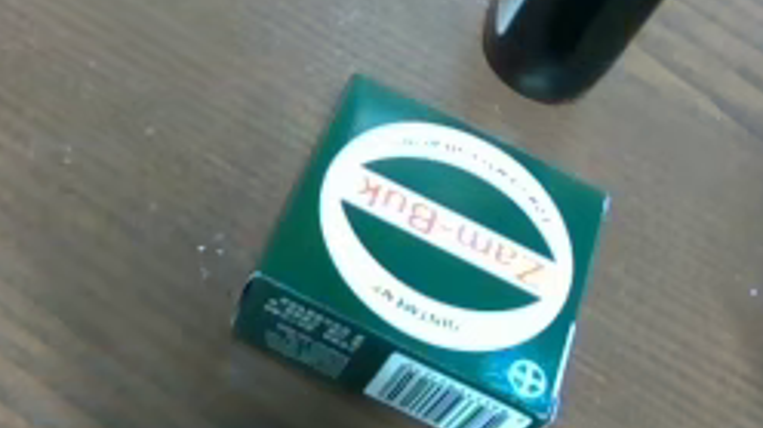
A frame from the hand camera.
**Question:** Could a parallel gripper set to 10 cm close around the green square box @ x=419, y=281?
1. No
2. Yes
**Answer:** 2

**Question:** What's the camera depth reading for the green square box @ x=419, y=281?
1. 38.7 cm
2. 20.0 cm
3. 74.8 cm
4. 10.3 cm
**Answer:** 2

